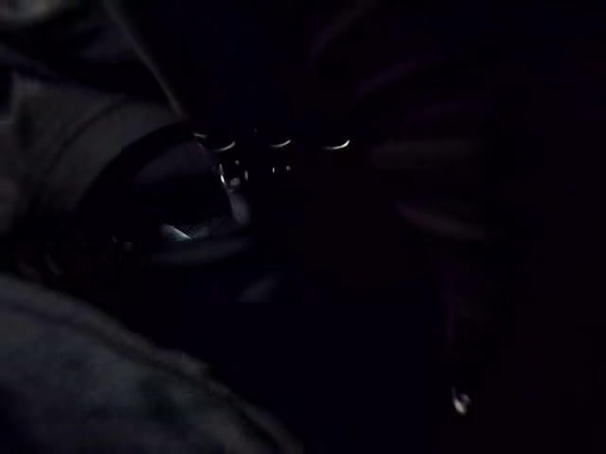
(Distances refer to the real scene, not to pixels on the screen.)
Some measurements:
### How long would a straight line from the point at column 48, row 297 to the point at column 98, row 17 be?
about 9.1 cm

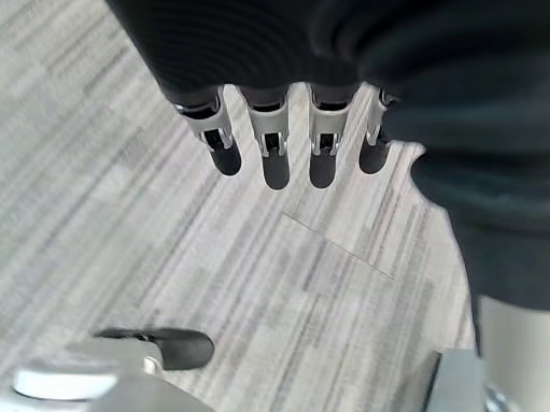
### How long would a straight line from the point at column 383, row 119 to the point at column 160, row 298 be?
about 54.4 cm

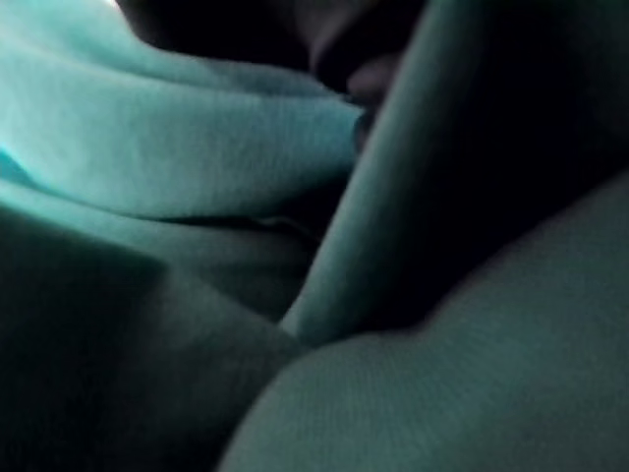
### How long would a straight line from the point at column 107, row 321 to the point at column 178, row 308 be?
about 1.4 cm

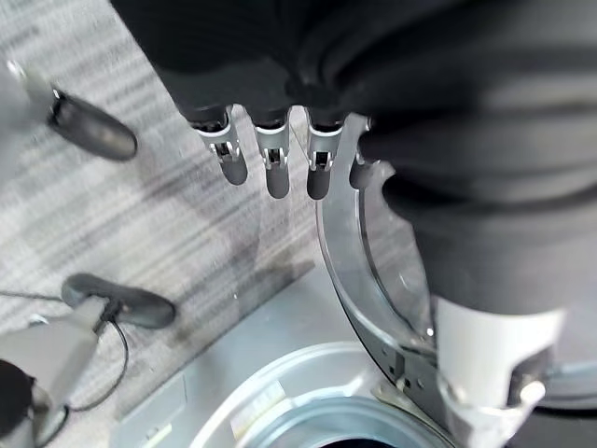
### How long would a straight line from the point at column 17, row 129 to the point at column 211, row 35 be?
about 42.1 cm

